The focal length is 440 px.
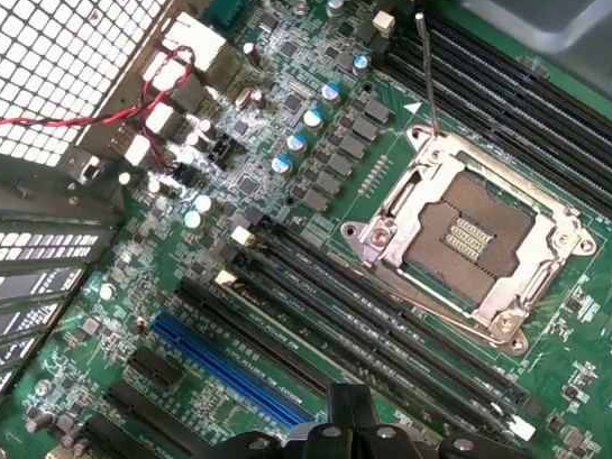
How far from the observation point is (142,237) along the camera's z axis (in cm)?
22.1

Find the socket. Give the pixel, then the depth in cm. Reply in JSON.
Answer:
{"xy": [468, 242], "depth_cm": 20.7}

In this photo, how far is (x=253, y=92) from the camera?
20.7 centimetres

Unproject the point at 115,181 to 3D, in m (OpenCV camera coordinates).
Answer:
(-0.095, -0.024, 0.222)

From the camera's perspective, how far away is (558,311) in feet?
0.66

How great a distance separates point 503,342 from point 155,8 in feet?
0.69

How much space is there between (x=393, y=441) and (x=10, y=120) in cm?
12.4

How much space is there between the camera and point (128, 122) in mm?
209

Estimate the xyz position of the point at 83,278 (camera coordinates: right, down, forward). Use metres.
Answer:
(-0.112, 0.025, 0.225)

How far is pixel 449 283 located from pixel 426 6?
132 millimetres

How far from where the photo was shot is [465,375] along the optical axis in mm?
204

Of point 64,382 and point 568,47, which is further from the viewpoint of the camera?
point 64,382

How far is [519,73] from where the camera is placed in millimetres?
201

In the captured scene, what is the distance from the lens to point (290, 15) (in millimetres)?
218

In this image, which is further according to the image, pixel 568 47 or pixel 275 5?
pixel 275 5

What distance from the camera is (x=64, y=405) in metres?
0.22

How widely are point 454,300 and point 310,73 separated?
12.9cm

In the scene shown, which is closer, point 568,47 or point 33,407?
point 568,47
